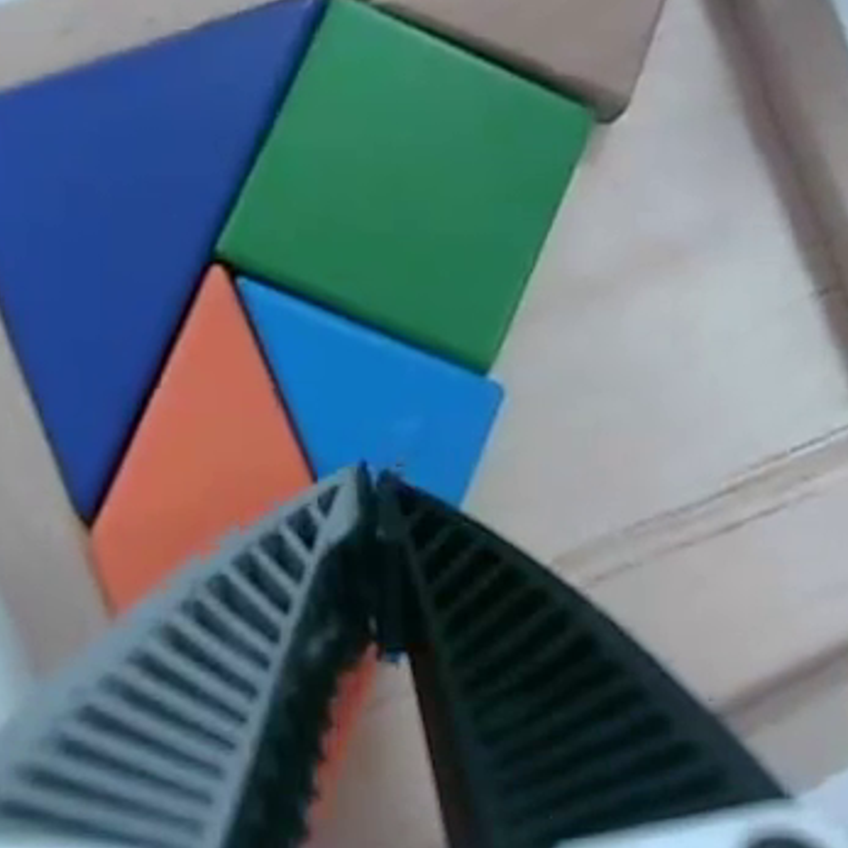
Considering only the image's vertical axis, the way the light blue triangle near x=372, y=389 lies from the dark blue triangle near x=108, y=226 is down.
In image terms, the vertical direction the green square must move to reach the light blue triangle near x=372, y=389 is down.
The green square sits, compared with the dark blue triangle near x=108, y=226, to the right in the photo.
